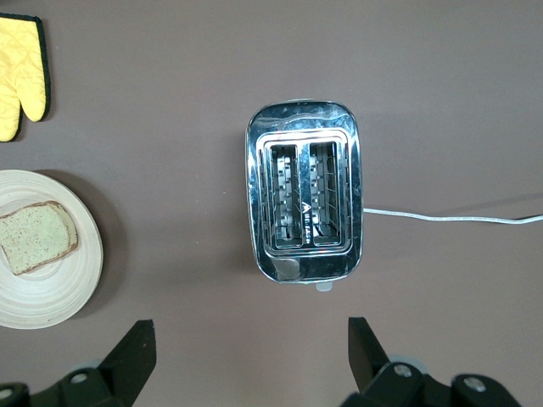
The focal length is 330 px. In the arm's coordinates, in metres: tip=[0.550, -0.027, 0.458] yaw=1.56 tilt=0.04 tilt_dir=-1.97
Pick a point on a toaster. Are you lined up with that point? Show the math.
Toaster: at (304, 204)
Spot straight below the gripper: (272, 228)
Error right in the image ~ 0.044 m
Error up in the image ~ 0.032 m
Image right, in the arm's axes = (cos(yaw), sin(yaw)) = (cos(1.56), sin(1.56)) = (0.011, 1.000)
Image up, in the arm's axes = (-sin(yaw), cos(yaw)) = (-1.000, 0.011)
Move = error right * image right + error up * image up = 0.044 * (0.011, 1.000) + 0.032 * (-1.000, 0.011) = (-0.032, 0.044) m
Goal = tip + move = (0.550, -0.027) + (-0.032, 0.044) = (0.518, 0.017) m
Length of the move = sqrt((-0.032)**2 + 0.044**2) = 0.054 m
Lined up (within 0.02 m)? 0.054 >= 0.02, so no
